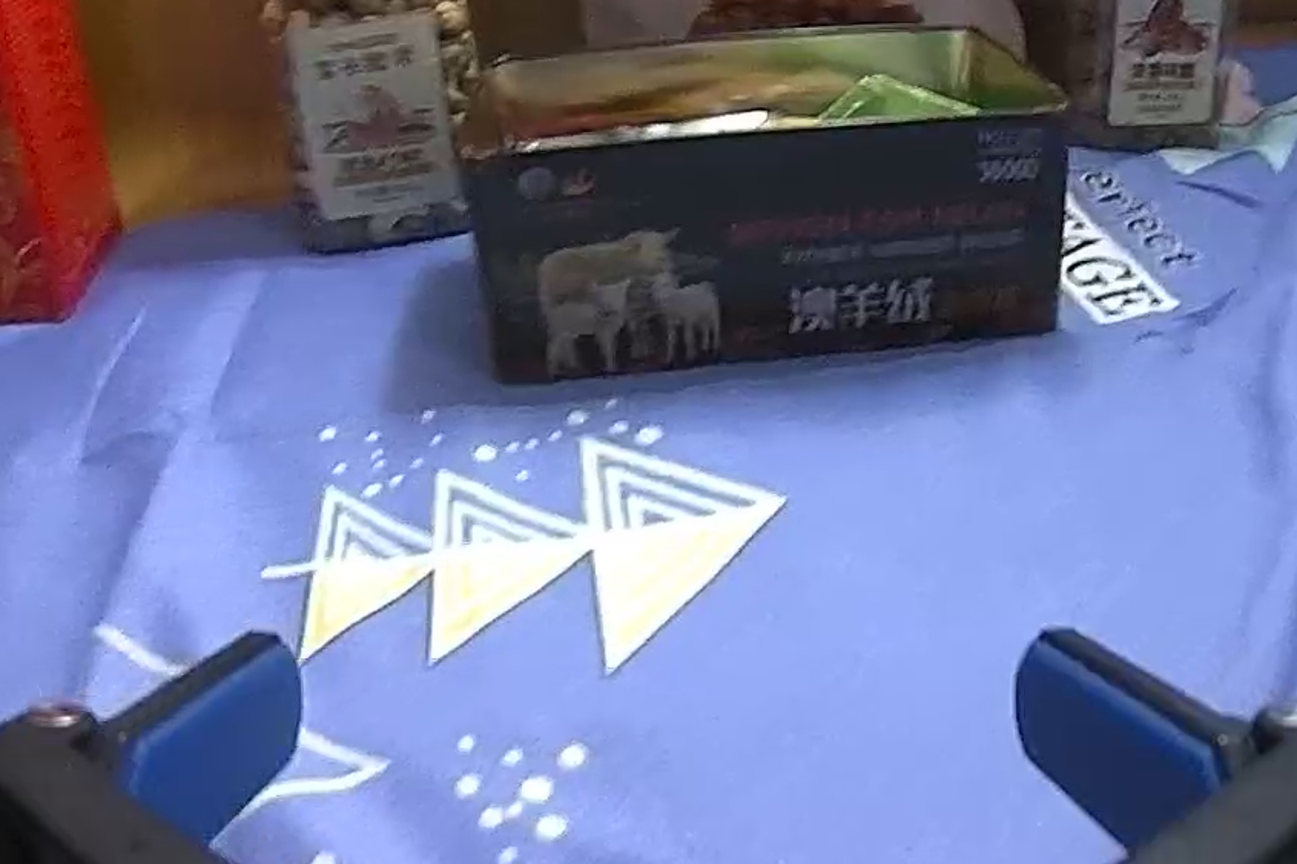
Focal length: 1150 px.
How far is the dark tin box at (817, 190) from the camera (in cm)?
37.9
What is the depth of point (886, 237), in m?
0.371
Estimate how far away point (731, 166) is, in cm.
35.5
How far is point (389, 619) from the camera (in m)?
0.295
